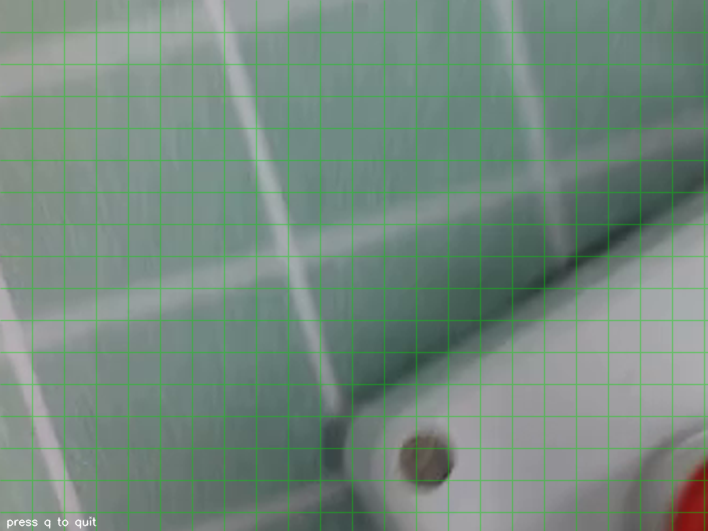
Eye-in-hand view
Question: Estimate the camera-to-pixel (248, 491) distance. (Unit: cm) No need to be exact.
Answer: 23cm.

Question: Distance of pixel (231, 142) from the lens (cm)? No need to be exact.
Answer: 23cm.

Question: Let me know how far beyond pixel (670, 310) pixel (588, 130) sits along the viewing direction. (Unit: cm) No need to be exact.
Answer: 7cm.

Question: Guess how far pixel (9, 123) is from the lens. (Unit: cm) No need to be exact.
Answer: 23cm.

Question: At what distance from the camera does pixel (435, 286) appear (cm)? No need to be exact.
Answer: 24cm.

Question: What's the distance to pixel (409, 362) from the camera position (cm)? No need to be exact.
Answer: 24cm.

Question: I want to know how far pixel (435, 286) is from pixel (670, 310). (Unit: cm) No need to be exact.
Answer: 7cm.

